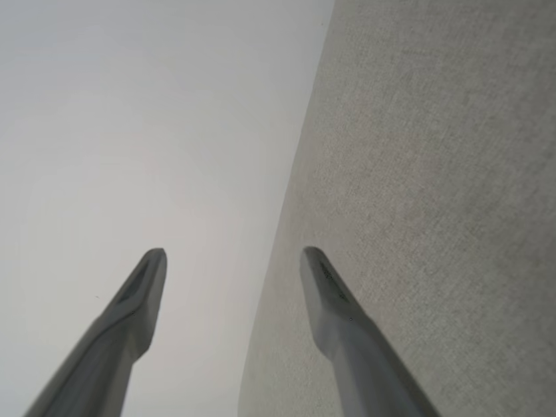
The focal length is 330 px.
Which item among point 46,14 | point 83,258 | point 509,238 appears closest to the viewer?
point 509,238

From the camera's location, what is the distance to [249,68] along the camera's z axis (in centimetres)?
51.5

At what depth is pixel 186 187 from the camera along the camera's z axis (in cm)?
57.7

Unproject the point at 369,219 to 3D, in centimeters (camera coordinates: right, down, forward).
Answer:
(6.3, 0.7, 24.6)

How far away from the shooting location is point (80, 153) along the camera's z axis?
49.8cm

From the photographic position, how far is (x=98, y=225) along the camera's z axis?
1.835 feet

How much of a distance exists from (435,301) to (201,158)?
453 mm

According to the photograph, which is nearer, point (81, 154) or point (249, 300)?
point (81, 154)

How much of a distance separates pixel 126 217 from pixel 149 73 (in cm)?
25.7

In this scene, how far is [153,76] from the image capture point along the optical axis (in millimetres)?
485

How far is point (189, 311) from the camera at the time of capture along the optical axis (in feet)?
2.291

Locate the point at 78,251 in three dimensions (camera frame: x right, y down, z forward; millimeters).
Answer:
(-375, 83, 570)

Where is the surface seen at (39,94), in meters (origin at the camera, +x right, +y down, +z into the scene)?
(-0.363, -0.176, 0.444)

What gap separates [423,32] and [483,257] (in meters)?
0.127

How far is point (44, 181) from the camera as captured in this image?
1.637 feet

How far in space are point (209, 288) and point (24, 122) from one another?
459 mm

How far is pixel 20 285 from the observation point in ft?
1.852

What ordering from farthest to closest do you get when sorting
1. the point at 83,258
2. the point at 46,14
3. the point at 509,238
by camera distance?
the point at 83,258
the point at 46,14
the point at 509,238

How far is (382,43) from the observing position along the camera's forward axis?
238 mm

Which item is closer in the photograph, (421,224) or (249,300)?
(421,224)

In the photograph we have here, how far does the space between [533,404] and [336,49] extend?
306 millimetres

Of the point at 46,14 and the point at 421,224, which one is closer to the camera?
the point at 421,224

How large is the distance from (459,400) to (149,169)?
1.674ft
